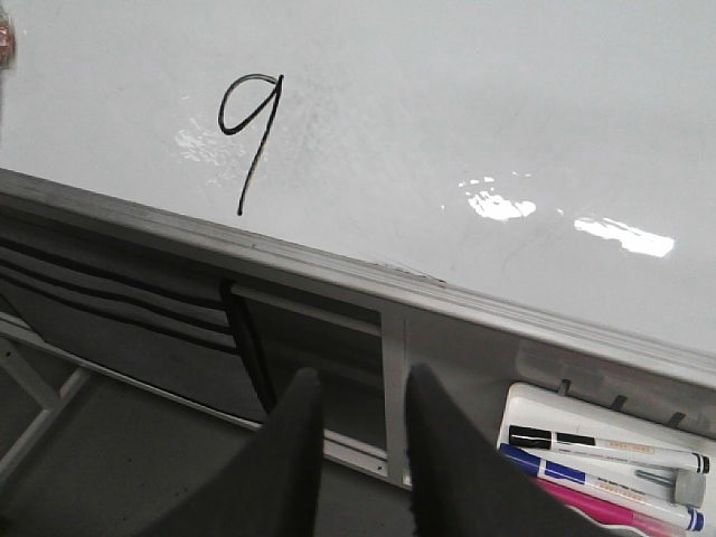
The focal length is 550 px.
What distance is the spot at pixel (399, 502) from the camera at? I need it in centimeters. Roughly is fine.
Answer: Somewhere near 105 cm.
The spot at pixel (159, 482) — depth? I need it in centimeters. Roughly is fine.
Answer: About 111 cm from the camera.
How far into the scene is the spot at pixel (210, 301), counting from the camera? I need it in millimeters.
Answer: Roughly 522 mm from the viewpoint.
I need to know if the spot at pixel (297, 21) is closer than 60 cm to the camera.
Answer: Yes.
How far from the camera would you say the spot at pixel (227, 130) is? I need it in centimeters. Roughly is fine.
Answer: Depth: 37 cm.
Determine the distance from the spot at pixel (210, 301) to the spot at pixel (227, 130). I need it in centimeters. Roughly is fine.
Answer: 20 cm
